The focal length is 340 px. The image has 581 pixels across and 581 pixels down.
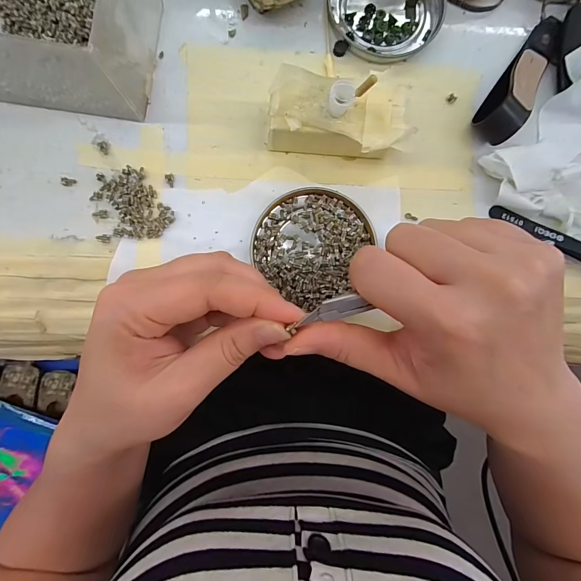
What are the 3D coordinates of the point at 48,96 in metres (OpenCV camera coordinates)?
(-0.151, -0.121, 0.196)

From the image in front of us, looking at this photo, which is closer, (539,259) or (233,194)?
(539,259)

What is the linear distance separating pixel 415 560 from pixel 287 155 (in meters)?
0.241

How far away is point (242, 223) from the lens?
218 mm

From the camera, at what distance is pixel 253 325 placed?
0.485 ft

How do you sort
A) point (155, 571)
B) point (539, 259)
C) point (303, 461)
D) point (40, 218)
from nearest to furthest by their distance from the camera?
1. point (539, 259)
2. point (155, 571)
3. point (40, 218)
4. point (303, 461)

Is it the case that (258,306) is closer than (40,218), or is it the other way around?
(258,306)

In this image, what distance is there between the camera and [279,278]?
0.214 metres

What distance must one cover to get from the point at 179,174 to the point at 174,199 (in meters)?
0.017

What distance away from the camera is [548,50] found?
223mm

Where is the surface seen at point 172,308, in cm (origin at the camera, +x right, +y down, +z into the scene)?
(-4.8, 0.7, 13.7)

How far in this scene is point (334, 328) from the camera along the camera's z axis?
152mm

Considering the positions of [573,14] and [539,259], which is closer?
[539,259]

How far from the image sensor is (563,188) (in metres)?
0.217

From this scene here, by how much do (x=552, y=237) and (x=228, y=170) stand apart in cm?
21.7

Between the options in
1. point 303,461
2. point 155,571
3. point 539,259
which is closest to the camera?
point 539,259

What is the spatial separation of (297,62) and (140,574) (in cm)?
31.4

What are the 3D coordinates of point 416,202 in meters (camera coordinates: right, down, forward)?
(0.085, -0.061, 0.226)

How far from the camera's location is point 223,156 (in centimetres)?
21.6

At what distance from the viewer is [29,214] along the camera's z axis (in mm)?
209

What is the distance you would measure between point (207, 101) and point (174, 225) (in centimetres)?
8.8

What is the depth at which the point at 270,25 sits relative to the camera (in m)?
0.217

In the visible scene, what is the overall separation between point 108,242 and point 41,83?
0.106 metres
